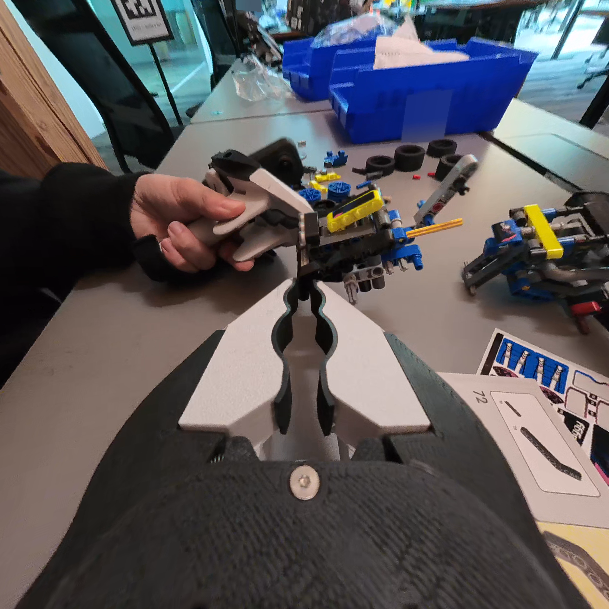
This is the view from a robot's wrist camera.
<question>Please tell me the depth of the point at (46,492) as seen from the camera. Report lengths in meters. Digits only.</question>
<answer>0.149</answer>
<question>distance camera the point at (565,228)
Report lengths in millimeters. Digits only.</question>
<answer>182</answer>
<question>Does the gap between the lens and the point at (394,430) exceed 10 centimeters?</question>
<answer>No</answer>
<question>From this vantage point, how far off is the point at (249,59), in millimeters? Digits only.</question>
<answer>651</answer>
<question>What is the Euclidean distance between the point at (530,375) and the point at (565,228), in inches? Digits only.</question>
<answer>4.2</answer>
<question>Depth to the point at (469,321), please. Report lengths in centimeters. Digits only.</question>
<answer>20.8</answer>
